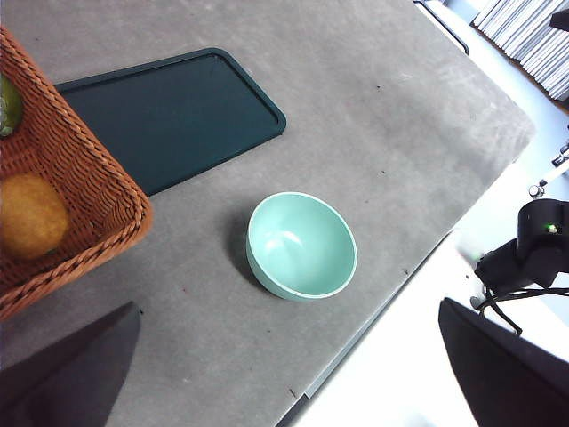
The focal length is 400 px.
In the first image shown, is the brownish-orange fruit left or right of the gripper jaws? Left
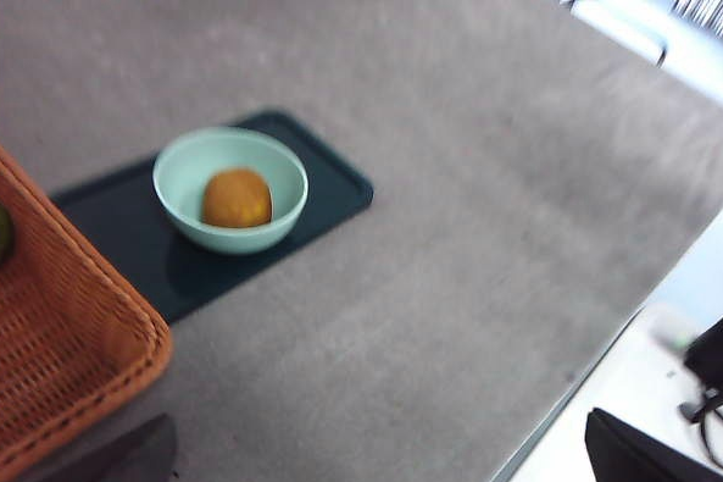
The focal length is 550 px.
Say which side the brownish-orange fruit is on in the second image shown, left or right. Left
